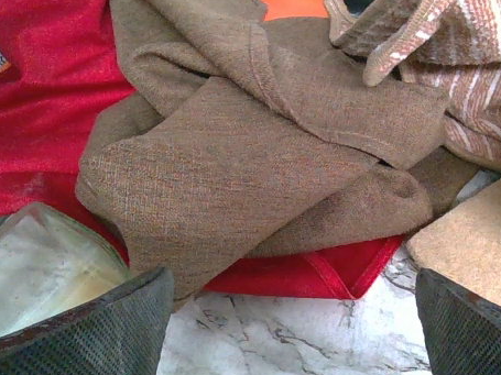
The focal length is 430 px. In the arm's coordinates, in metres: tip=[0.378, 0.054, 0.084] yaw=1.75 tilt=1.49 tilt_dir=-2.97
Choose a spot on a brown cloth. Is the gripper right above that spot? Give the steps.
Brown cloth: at (251, 141)
Going straight down, the gripper lands at: (277, 352)
Error right in the picture ≈ -0.015 m
Error up in the picture ≈ 0.084 m
Picture right, in the arm's axes = (cos(yaw), sin(yaw)) = (cos(1.75), sin(1.75)) = (-0.178, 0.984)
Picture up, in the arm's axes = (-sin(yaw), cos(yaw)) = (-0.984, -0.178)
Move = error right × picture right + error up × picture up = -0.015 × (-0.178, 0.984) + 0.084 × (-0.984, -0.178) = (-0.080, -0.030) m
Target = tip + move = (0.378, 0.054) + (-0.080, -0.030) = (0.298, 0.024) m
Length of the move = √((-0.080)² + (-0.030)²) = 0.085 m
Lined up (within 0.02 m)? 0.085 ≥ 0.02, so no
